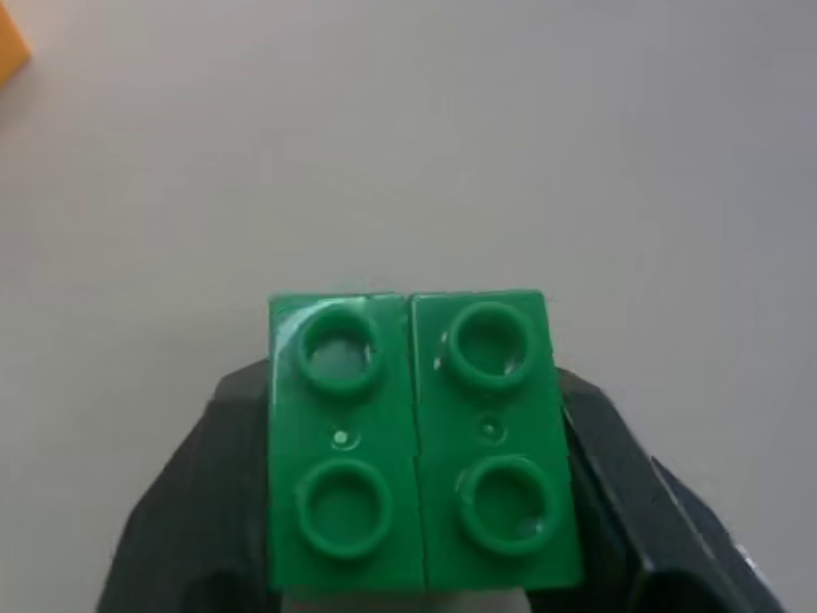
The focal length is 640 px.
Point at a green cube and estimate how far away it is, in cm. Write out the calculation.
Position in the image: (344, 519)
Edge pixels: (341, 298), (346, 590)
Apparent span = √((346 − 341)² + (590 − 298)²) = 292 px
Real span ≈ 3.3 cm
Distance from the camera = focal length × real span / apparent span = 640 × 3.3 / 292 = 7.2 cm
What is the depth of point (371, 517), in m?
0.069
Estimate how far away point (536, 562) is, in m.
0.066
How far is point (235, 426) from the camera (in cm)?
7.5
